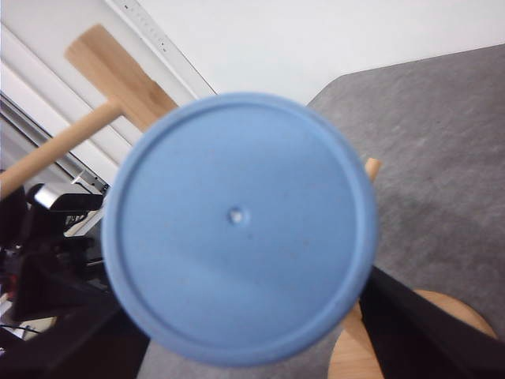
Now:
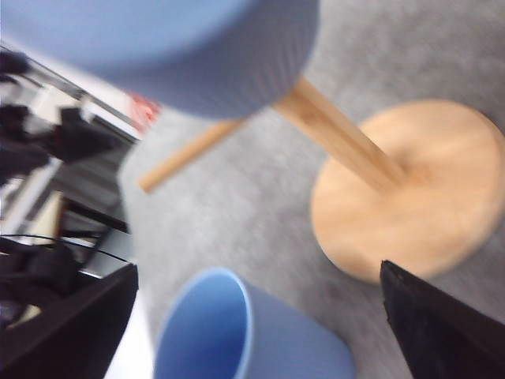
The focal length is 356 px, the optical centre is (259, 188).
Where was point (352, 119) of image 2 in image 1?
hidden
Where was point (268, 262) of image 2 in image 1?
out of view
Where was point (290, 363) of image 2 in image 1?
out of view
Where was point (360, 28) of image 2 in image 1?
[376, 203]
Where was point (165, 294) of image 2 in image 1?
out of view
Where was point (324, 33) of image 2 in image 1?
hidden
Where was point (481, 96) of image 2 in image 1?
[479, 297]
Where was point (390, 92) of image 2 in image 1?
[401, 271]
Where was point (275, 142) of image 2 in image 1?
hidden
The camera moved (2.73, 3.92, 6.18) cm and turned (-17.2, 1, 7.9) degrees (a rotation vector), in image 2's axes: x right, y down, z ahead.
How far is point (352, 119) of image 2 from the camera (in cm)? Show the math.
Match in image 1: hidden, so can't triangulate
Estimated depth ~ 35.9 cm
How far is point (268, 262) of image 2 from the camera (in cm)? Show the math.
Match in image 1: out of view, so can't triangulate
Estimated depth ~ 34.4 cm
